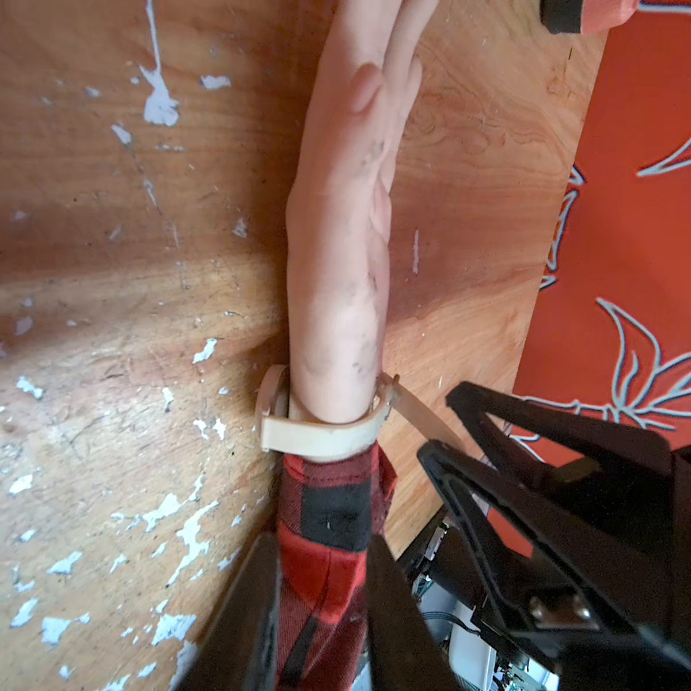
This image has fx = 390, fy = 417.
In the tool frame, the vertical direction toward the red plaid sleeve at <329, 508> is down.
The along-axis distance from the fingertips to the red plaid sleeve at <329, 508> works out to 6 centimeters.
